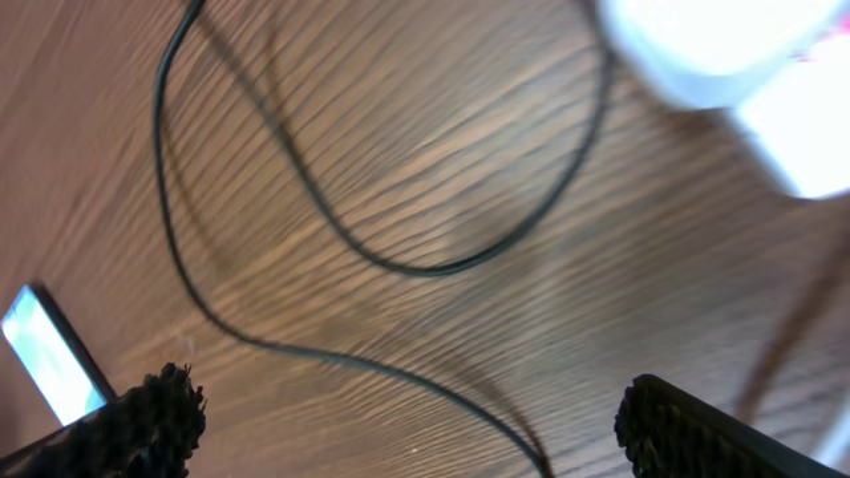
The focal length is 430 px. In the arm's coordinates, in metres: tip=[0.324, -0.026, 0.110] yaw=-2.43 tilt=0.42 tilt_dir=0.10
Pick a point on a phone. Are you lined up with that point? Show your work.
Phone: at (72, 384)
Spot straight below the gripper: (509, 265)
Gap right in the image ~ -0.350 m
Gap up in the image ~ -0.135 m
Image right, in the arm's axes = (cos(yaw), sin(yaw)) = (cos(-2.43), sin(-2.43)) = (-0.757, -0.653)
Image up, in the arm's axes = (-sin(yaw), cos(yaw)) = (0.653, -0.757)
Move = gap right * image right + gap up * image up = -0.350 * (-0.757, -0.653) + (-0.135) * (0.653, -0.757) = (0.177, 0.331) m
New position = tip + move = (0.324, -0.026) + (0.177, 0.331) = (0.501, 0.305) m
Length of the move = sqrt(0.177**2 + 0.331**2) = 0.375 m
Lined up (within 0.02 m)? 0.375 >= 0.02, so no
